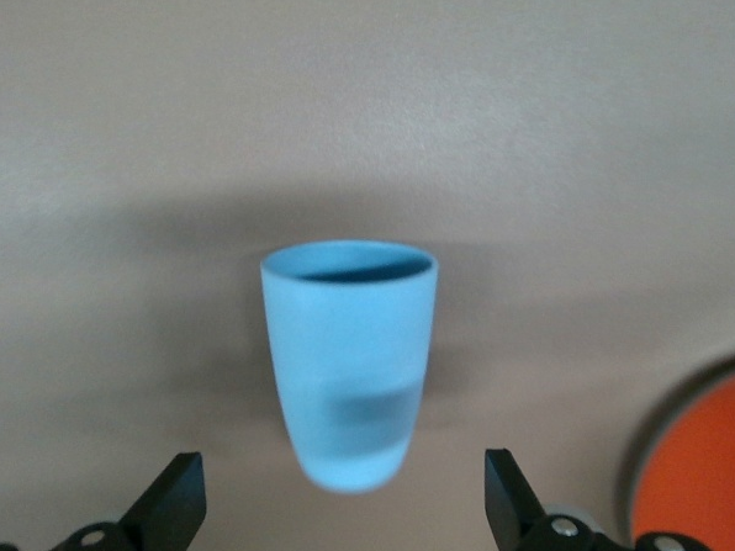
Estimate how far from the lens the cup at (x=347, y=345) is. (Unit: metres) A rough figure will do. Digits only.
0.19
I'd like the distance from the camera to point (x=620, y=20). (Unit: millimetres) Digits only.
225
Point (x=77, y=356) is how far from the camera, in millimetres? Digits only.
259
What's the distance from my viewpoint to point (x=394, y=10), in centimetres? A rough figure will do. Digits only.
22
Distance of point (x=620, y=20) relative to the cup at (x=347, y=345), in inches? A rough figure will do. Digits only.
8
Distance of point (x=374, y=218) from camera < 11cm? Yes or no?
no
